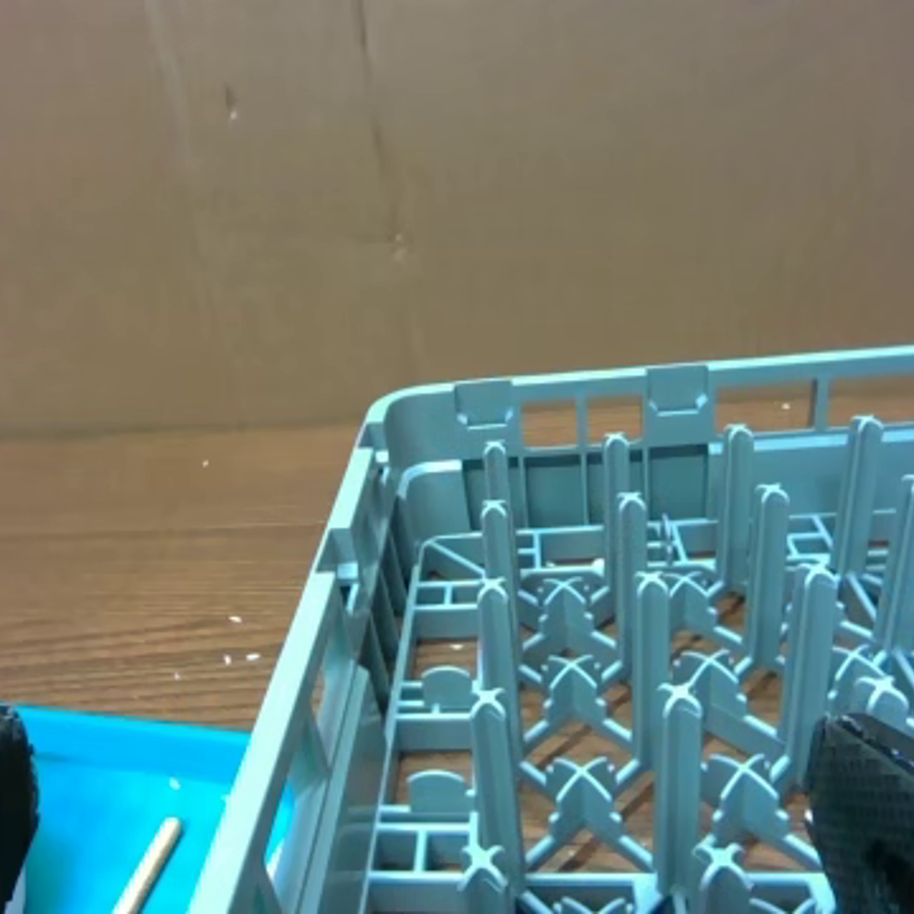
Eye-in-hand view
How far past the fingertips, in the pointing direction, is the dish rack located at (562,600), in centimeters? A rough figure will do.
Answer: Close to 24 cm.
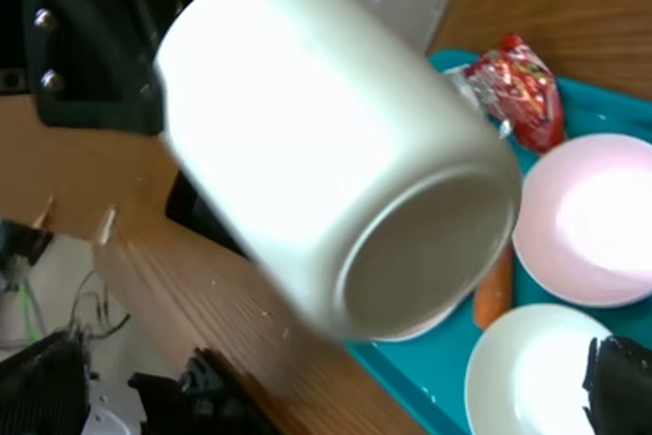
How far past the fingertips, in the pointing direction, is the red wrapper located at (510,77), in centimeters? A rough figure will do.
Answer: Close to 40 cm.
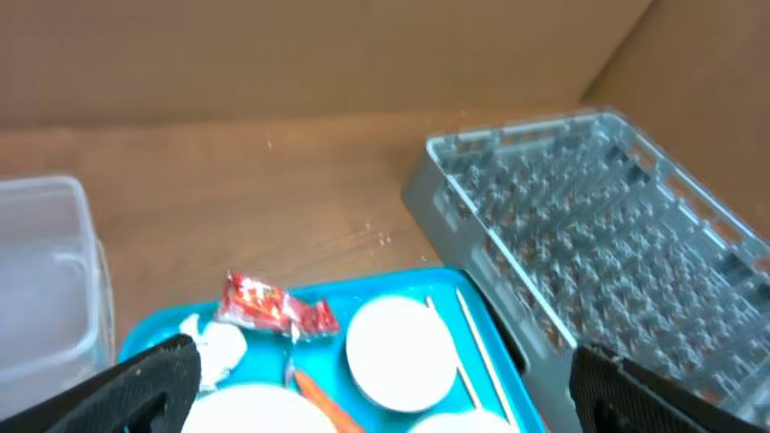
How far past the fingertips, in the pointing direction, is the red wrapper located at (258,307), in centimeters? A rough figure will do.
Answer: Close to 26 cm.
